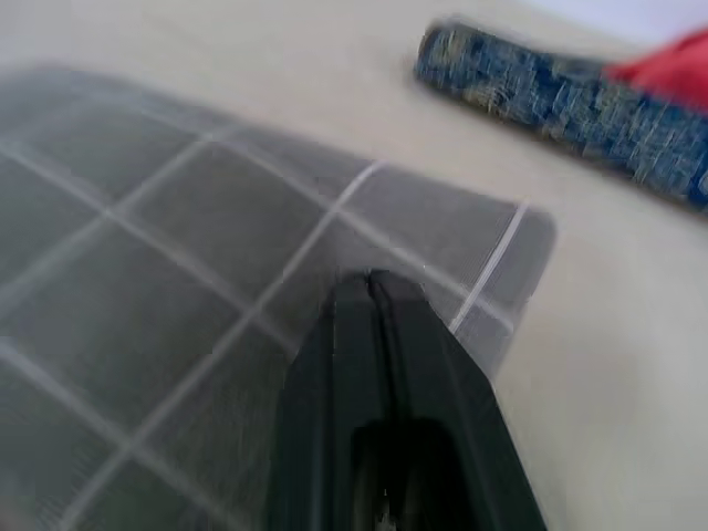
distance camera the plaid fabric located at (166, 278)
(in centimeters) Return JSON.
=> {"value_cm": 9.9}
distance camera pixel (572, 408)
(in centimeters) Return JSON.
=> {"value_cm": 11.8}
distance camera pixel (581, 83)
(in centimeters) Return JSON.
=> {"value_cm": 23.0}
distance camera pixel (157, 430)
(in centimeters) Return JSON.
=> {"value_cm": 8.0}
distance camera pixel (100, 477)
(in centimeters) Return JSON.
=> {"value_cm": 7.5}
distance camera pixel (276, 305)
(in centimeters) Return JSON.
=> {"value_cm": 9.6}
